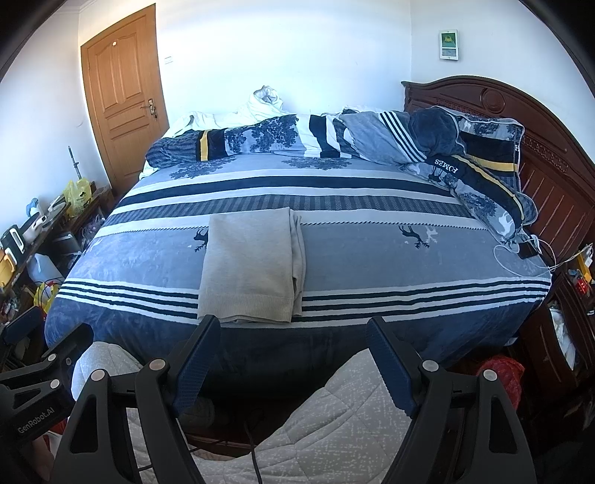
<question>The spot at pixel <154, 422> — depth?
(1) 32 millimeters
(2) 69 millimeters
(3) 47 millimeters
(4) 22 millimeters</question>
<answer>3</answer>
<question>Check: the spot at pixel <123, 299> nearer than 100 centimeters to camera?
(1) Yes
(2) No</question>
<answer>1</answer>
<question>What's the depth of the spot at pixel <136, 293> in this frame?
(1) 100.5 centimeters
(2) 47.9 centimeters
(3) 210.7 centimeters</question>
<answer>2</answer>
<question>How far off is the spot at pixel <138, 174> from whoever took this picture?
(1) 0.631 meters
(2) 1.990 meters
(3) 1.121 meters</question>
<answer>2</answer>
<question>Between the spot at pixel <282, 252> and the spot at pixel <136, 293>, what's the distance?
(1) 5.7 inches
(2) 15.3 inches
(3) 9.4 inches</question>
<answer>2</answer>
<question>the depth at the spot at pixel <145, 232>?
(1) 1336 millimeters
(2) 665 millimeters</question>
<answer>2</answer>
